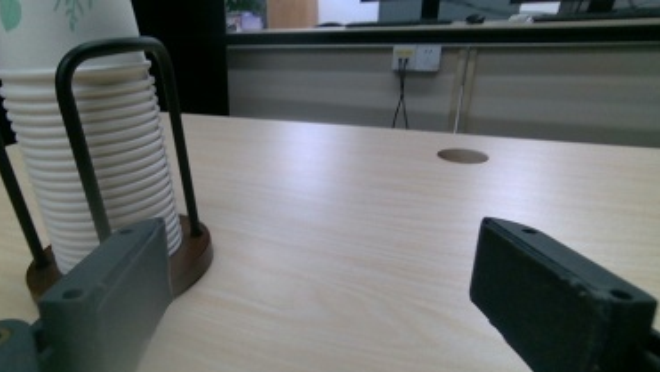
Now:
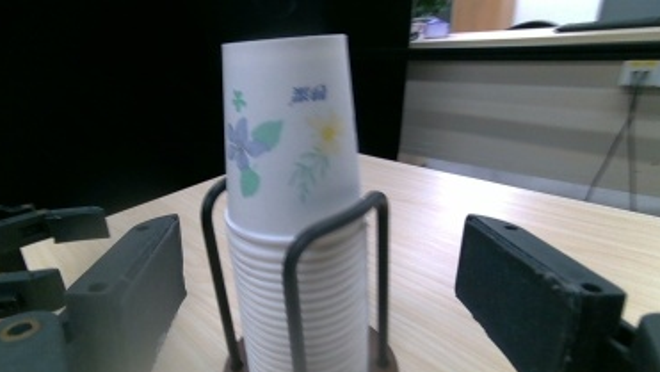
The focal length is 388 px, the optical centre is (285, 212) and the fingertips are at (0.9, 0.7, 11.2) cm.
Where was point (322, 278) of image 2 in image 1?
[109, 119]
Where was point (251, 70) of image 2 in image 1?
out of view
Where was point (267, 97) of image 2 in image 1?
out of view
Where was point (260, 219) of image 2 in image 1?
[28, 53]
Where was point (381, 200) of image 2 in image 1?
[160, 49]
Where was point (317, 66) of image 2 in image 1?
out of view
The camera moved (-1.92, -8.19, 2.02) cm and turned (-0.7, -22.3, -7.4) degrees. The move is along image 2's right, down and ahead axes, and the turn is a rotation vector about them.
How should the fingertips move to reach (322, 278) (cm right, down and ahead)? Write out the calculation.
Same point in image 1: (109, 119)
Lens distortion: small
Corrected for the turn = (109, 119) rotated by (0.7, 22.3, 7.4) degrees = (282, 111)
Parallax in y = 111 - 278 = -167 px
Pixels from centre = 111 - 212 = -101 px
Depth = (focal length · move down - pixels from centre · move ahead) / parallax = (388 · (-8.19) - (-101) · 2.02) / (-167) = (-3177.72 - (-204.02)) / (-167) = -2973.7 / (-167) = 17.8 cm
Right of the camera = (x - centre x) · depth / focal length = (322 - 285) · 17.8 / 388 = 1.7 cm
Down from the camera = (y - centre y) · depth / focal length = (278 - 212) · 17.8 / 388 = 3.0 cm
Offset = (right, down, depth) - fingertips = (1.7, 3.0, 17.8) - (0.9, 0.7, 11.2) = (0.8, 2.3, 6.6) cm
Would the fingertips close on that exact spot? no
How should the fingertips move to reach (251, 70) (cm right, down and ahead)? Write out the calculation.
Same point in image 1: out of view, so can't triangulate
Depth ≈ 14.9 cm
Right of the camera = (x - centre x) · depth / focal length = (251 - 285) · 14.9 / 388 = -1.3 cm
Down from the camera = (y - centre y) · depth / focal length = (70 - 212) · 14.9 / 388 = -5.5 cm
Offset = (right, down, depth) - fingertips = (-1.3, -5.5, 14.9) - (0.9, 0.7, 11.2) = (-2.2, -6.2, 3.7) cm
Would the fingertips close on that exact spot? no
